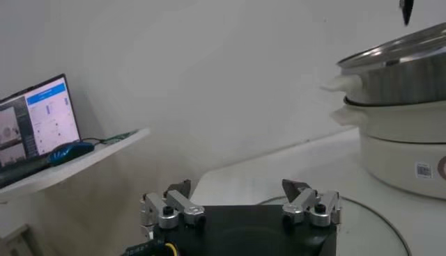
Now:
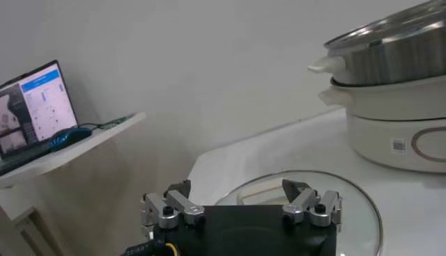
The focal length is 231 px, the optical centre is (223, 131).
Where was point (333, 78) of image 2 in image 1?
[346, 98]
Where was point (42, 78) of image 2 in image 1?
[48, 92]
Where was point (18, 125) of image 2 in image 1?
[20, 138]
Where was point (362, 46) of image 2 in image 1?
[379, 65]
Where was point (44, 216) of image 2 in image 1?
[37, 235]
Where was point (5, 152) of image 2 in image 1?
[3, 165]
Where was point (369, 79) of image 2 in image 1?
[387, 99]
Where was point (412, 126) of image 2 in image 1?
[437, 150]
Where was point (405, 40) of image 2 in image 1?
[424, 59]
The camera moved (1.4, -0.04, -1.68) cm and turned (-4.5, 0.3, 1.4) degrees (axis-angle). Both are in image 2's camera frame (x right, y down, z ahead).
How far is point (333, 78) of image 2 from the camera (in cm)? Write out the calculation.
Same point in image 1: (346, 98)
Lens distortion: small
With the camera's turn undone = (346, 98) rotated by (4.5, -0.3, -1.4) degrees = (345, 76)
Shift in x = 345 − 333 = 12 px
Pixels from centre = 345 − 223 = 122 px
Depth = (focal length × move right − pixels from centre × move ahead) / shift = (231 × 1.4 − 122 × (-1.68)) / 12 = (323.4 − (-204.96)) / 12 = 528.36 / 12 = 44.0 cm
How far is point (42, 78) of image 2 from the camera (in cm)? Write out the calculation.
Same point in image 1: (48, 92)
Lens distortion: small
With the camera's turn undone = (48, 92) rotated by (4.5, -0.3, -1.4) degrees = (42, 77)
Shift in y = 77 − 78 = -1 px, too small to triangulate
Depth ≈ 76.0 cm
